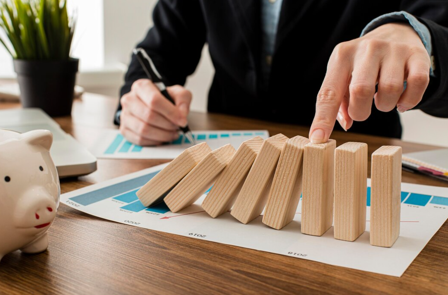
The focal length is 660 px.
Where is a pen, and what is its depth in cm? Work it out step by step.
Pixel: (159, 83)
Endpoints: (137, 48), (195, 144)
Size in pixels = √((195 - 137)² + (144 - 48)²) = 112 px
True size ≈ 15.0 cm
Depth = focal length · true size / size in pixels = 660 · 15.0 / 112 = 88.4 cm
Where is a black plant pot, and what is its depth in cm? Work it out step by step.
Pixel: (47, 84)
Endpoints: (14, 68), (72, 97)
Size in pixels = √((72 - 14)² + (97 - 68)²) = 65 px
True size ≈ 9.1 cm
Depth = focal length · true size / size in pixels = 660 · 9.1 / 65 = 92.4 cm
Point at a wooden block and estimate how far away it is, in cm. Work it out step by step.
Pixel: (385, 196)
Endpoints: (382, 246), (388, 145)
Size in pixels = √((388 - 382)² + (246 - 145)²) = 101 px
True size ≈ 7.8 cm
Depth = focal length · true size / size in pixels = 660 · 7.8 / 101 = 51.0 cm
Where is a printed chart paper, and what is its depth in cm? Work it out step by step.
Pixel: (171, 149)
Endpoints: (91, 150), (268, 136)
Size in pixels = √((268 - 91)² + (150 - 136)²) = 178 px
True size ≈ 21.0 cm
Depth = focal length · true size / size in pixels = 660 · 21.0 / 178 = 77.9 cm
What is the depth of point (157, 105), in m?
0.806
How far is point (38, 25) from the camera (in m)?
0.907
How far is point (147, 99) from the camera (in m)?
0.817
